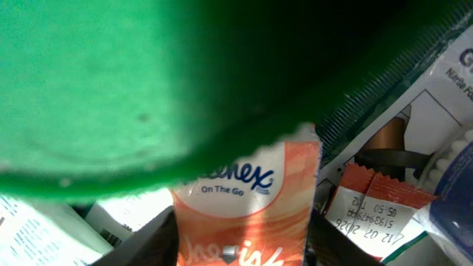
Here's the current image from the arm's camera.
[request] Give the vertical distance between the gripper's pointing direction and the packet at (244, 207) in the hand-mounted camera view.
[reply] Looks like 0.7 inches up.
